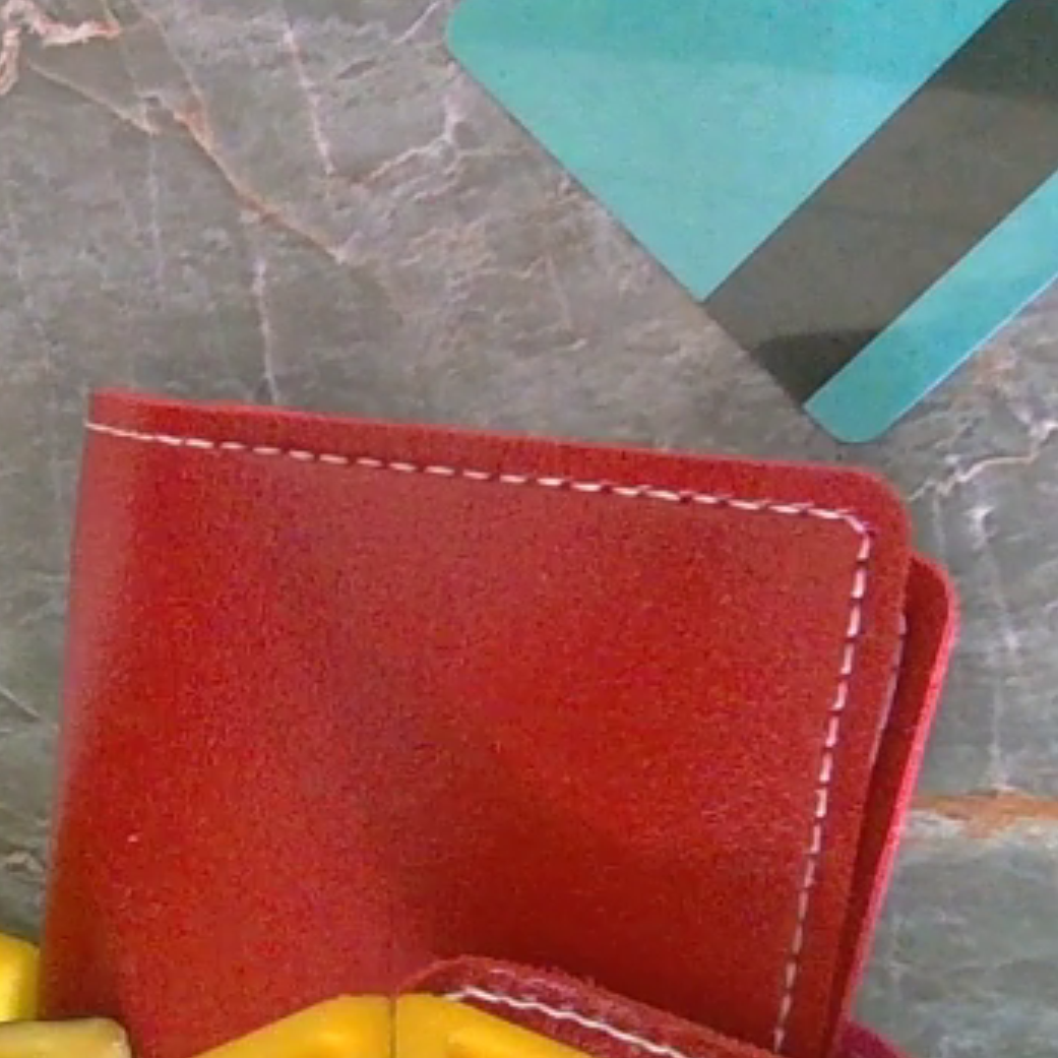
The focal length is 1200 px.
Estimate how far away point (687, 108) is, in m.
0.102
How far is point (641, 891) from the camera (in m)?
0.098
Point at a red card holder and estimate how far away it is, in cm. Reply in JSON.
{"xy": [425, 696], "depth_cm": 10.3}
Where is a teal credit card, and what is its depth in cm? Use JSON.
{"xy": [864, 108], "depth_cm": 9.7}
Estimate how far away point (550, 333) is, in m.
0.109
